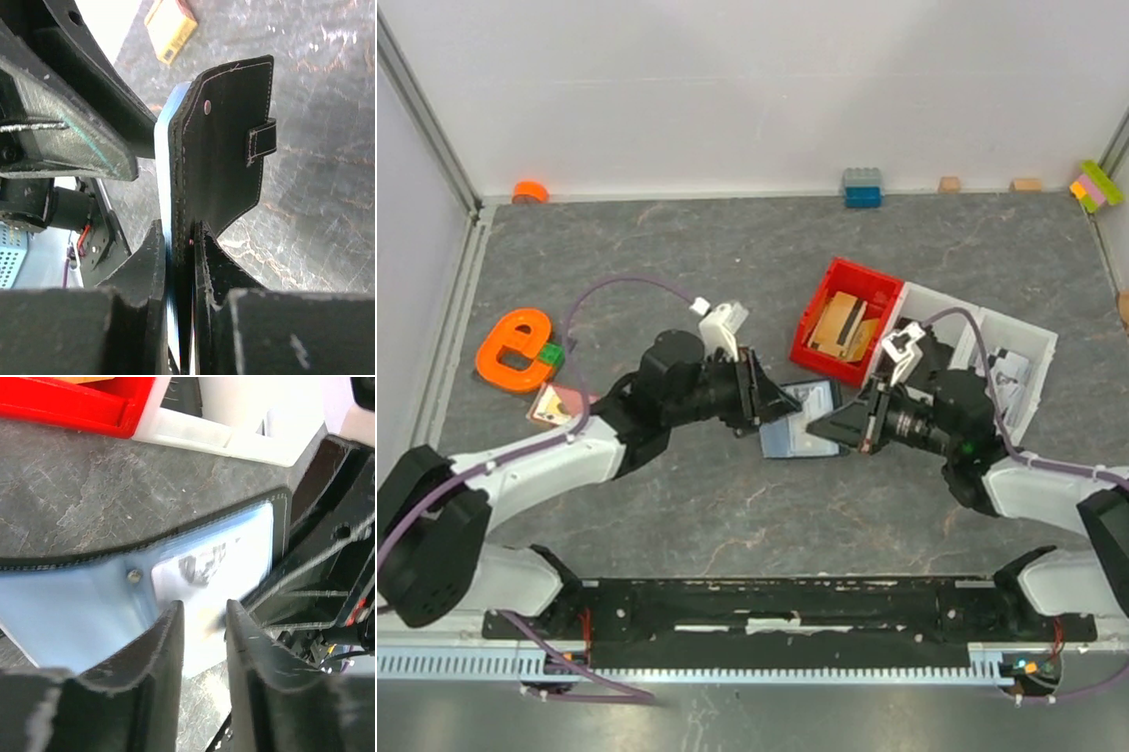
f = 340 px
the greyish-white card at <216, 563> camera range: 0.151 m
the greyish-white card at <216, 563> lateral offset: right: 0.005 m
